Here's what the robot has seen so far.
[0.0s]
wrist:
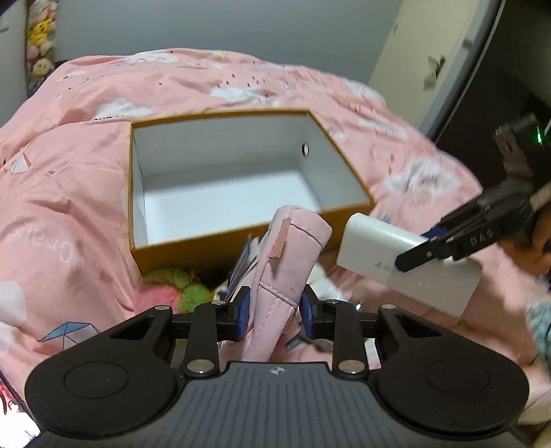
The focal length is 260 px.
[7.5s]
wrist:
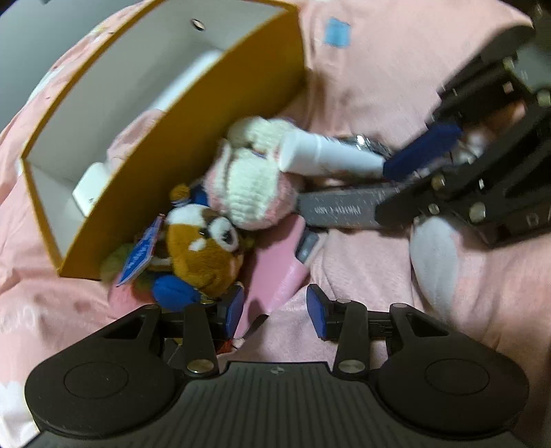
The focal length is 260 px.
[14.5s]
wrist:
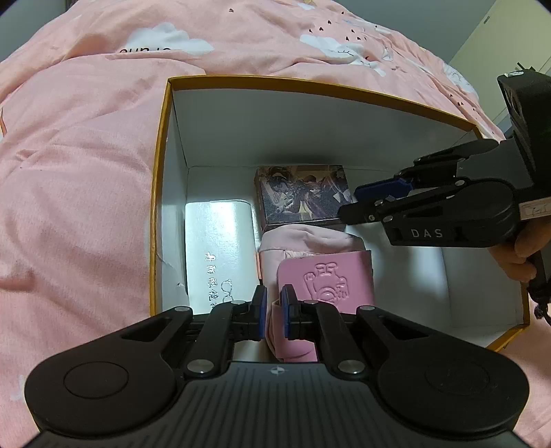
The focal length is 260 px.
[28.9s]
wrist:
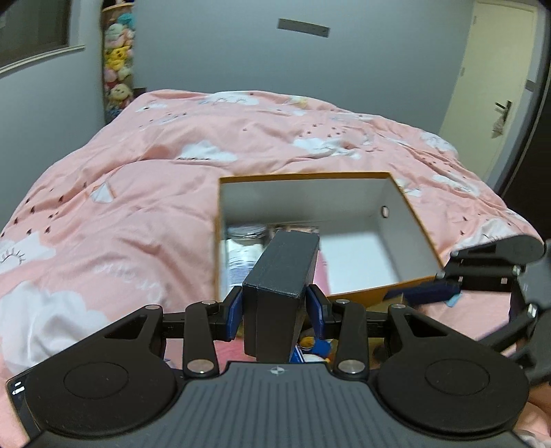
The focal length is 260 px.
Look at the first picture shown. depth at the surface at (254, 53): 185.3 cm
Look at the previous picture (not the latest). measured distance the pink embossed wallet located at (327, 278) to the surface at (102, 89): 28.8 cm
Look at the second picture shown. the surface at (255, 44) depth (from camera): 16.4 cm
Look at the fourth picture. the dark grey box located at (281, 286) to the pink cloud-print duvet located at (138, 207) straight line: 36.1 cm
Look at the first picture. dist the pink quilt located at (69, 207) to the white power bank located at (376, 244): 34.9 cm
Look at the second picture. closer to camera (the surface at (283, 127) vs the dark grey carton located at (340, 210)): the dark grey carton located at (340, 210)
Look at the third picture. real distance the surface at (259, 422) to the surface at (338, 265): 14.7 cm
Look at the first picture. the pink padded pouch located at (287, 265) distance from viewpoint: 14.3 cm
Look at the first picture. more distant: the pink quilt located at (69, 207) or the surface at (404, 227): the surface at (404, 227)
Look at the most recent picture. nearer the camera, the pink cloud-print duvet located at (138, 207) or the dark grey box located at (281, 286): the dark grey box
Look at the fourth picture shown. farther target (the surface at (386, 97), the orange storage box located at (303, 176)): the surface at (386, 97)
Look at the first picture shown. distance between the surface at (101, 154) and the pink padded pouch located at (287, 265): 38.3 cm
